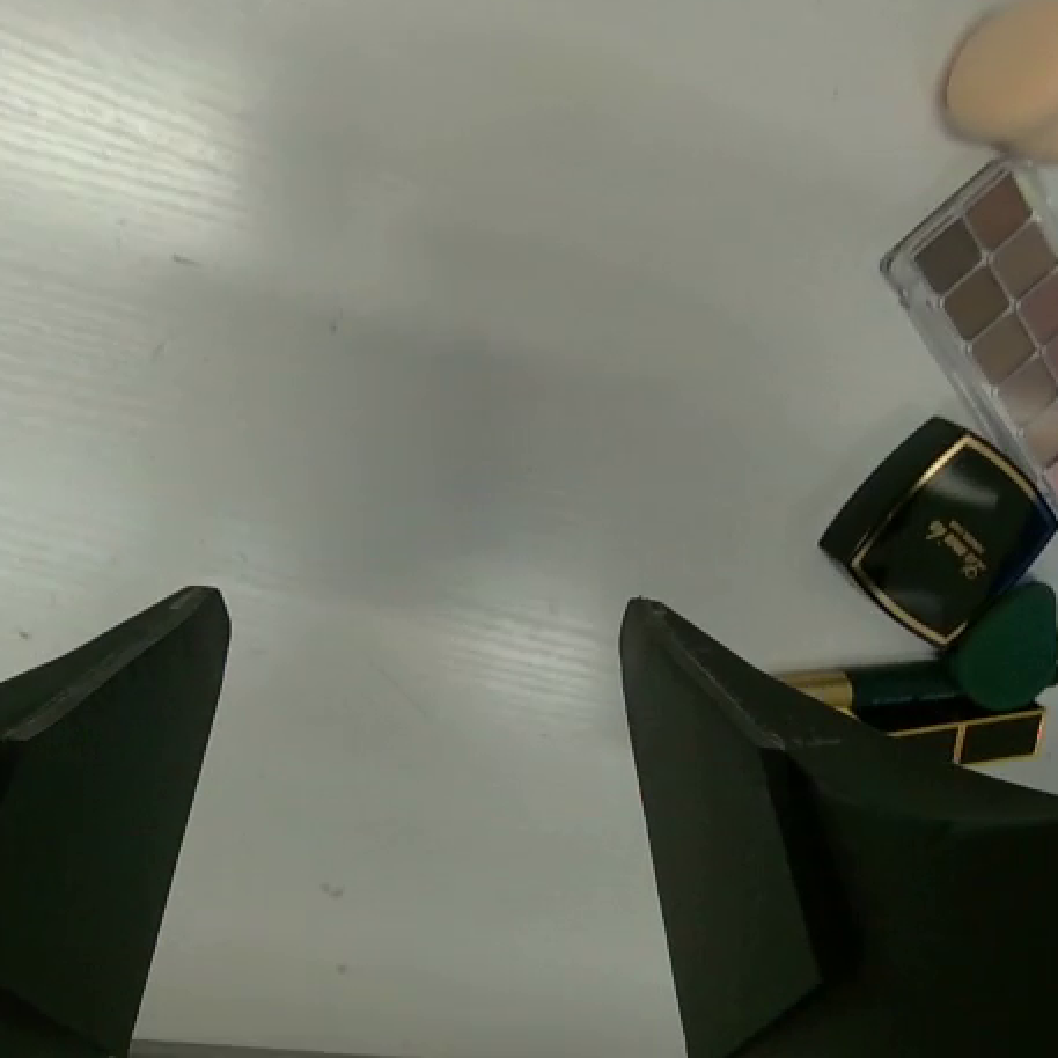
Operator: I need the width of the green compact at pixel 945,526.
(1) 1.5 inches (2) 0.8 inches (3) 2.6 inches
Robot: 3
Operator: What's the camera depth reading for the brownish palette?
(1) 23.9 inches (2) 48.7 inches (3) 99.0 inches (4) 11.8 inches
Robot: 4
